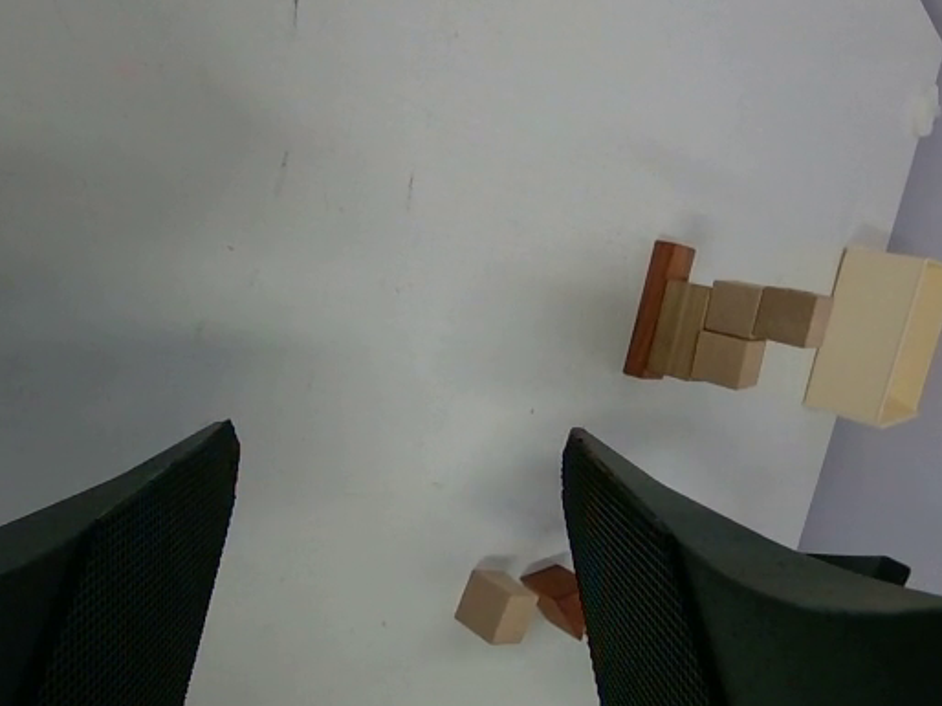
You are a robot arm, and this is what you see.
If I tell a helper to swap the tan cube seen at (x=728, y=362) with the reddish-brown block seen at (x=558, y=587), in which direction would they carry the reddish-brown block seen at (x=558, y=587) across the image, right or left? right
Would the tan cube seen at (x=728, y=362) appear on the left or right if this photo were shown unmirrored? right
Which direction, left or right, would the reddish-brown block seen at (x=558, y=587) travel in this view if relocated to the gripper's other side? left
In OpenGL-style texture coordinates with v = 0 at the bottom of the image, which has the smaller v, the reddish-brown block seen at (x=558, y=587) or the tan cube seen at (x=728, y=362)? the reddish-brown block
